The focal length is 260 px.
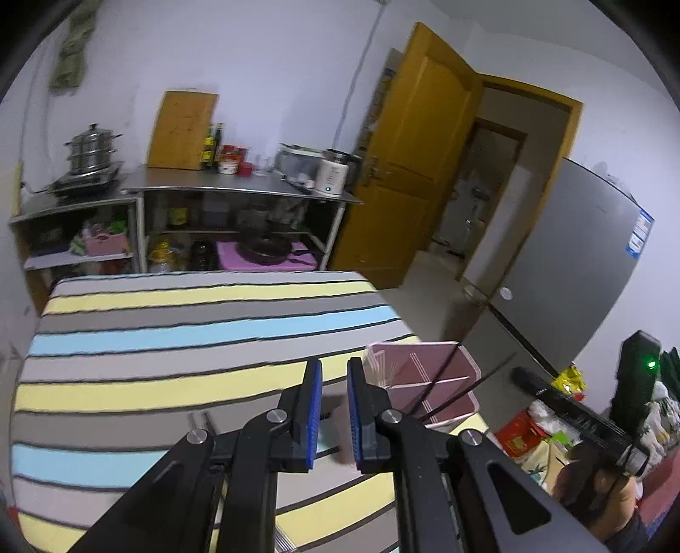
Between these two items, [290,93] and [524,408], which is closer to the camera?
[524,408]

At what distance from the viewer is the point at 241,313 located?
449 millimetres

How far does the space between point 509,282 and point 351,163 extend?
0.955m

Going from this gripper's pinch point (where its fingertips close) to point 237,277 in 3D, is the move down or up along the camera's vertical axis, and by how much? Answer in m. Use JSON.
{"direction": "up", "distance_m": 0.077}

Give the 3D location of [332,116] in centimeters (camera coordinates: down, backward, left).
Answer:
(-115.8, -138.2, 2.7)

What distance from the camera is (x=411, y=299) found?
2201 millimetres

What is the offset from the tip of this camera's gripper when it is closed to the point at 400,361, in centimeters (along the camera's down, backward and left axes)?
(4.5, -18.2, -8.0)

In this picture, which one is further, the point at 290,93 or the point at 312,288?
the point at 290,93

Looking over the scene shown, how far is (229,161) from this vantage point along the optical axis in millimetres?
1184

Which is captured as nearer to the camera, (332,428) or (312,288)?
(332,428)

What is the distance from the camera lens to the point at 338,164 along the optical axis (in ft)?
3.808

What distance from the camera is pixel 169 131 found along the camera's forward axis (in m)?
0.944

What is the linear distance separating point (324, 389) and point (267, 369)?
0.091 metres

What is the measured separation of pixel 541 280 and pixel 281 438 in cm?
114.7

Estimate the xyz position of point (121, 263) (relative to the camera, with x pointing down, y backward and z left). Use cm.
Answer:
(-15.6, -88.6, 98.3)

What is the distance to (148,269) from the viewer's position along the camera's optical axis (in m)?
1.116

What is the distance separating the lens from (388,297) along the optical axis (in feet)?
6.896

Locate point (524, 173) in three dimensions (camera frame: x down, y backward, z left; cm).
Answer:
(-133.4, -203.5, -201.7)

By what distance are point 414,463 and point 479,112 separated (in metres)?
3.643

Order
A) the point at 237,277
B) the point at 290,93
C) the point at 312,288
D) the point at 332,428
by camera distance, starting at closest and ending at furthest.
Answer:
the point at 332,428
the point at 237,277
the point at 312,288
the point at 290,93

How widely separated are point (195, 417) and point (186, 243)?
1390mm

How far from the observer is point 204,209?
1.250 m

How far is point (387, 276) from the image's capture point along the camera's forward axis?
2112 millimetres

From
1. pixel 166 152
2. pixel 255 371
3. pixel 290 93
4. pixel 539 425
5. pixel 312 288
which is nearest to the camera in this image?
pixel 255 371

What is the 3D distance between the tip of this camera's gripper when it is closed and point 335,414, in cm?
24.8

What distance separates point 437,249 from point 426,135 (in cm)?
230.3

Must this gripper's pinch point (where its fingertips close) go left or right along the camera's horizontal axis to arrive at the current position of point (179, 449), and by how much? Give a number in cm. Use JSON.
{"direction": "left", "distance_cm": 4.5}
